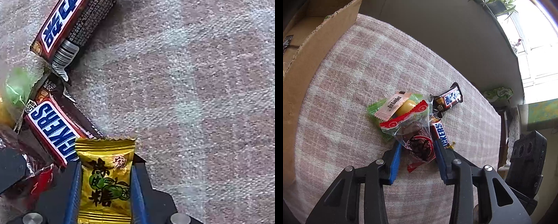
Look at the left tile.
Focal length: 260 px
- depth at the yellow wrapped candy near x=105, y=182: 12cm
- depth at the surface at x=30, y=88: 15cm
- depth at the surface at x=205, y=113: 12cm
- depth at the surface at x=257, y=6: 11cm
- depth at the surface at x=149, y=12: 14cm
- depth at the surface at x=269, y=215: 10cm
